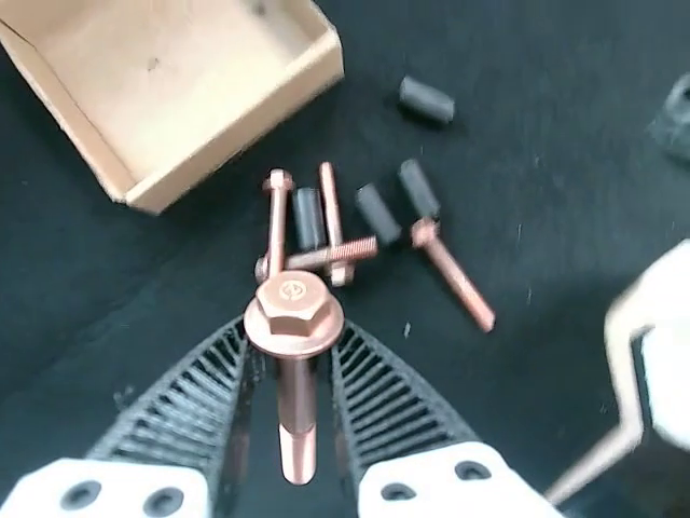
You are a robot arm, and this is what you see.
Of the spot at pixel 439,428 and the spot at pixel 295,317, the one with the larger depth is the spot at pixel 295,317.
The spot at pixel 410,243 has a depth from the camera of 300 mm.
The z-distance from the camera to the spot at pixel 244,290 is 300 mm.
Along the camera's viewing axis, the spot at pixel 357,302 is 296 mm out.
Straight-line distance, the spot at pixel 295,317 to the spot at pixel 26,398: 264 mm.
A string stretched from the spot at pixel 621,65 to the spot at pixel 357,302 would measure 228 mm.
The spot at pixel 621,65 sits 315 mm from the camera.
